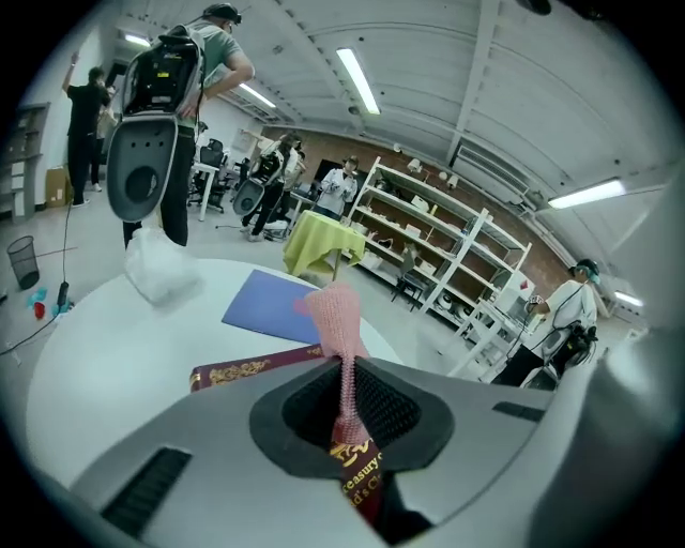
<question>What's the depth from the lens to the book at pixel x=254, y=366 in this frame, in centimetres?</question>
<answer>The depth is 11.2 centimetres.</answer>
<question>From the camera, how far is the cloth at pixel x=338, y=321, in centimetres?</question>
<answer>Roughly 10.8 centimetres.</answer>
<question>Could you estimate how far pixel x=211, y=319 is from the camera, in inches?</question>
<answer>6.6 inches, roughly.</answer>
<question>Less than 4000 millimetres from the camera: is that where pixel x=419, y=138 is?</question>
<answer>yep</answer>
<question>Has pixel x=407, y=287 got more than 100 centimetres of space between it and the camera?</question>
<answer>yep</answer>
